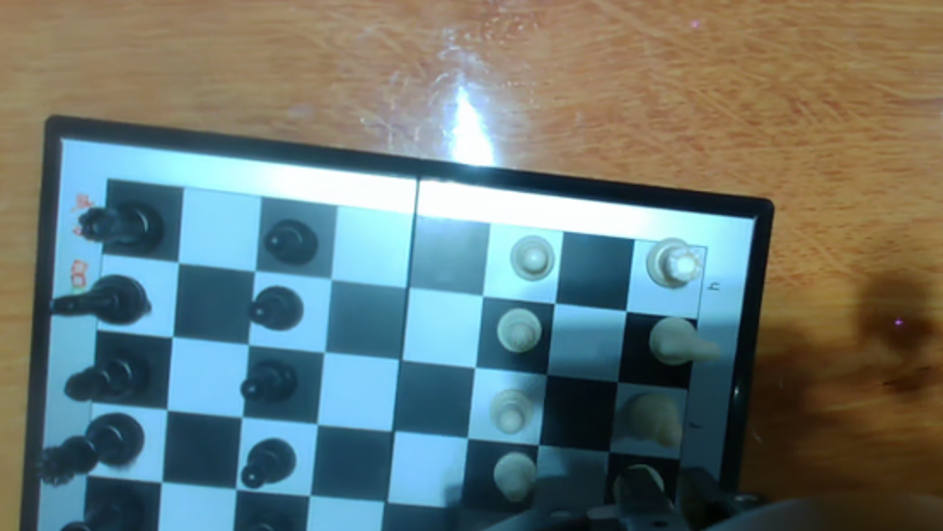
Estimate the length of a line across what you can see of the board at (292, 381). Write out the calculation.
Actual size: about 21.7 cm
Edges: (34, 364), (745, 413)
Size in pixels = sqrt((745 - 34)^2 + (413 - 364)^2) = 713 px
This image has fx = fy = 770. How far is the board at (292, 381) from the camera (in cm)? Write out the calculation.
Distance = focal length * actual size / size in pixels = 770 * 21.7 / 713 = 23.4 cm
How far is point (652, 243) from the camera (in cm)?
23.6
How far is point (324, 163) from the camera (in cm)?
23.0
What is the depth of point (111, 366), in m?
0.226
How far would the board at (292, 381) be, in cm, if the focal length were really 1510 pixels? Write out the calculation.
Distance = focal length * actual size / size in pixels = 1510 * 21.7 / 713 = 46.0 cm
